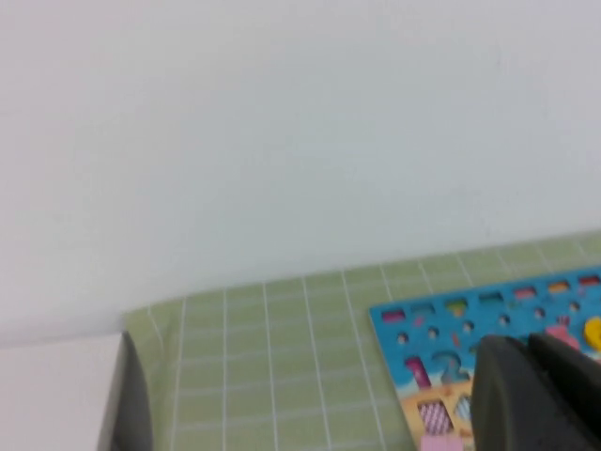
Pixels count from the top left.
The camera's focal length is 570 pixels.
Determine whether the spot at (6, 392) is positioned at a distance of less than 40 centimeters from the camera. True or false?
false

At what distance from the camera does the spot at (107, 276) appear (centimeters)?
~69 centimeters

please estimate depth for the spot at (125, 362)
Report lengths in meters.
~0.70 meters

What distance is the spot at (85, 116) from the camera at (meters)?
~0.57 meters

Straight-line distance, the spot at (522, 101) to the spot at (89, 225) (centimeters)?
~49 centimeters

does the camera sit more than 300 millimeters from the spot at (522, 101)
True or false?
true

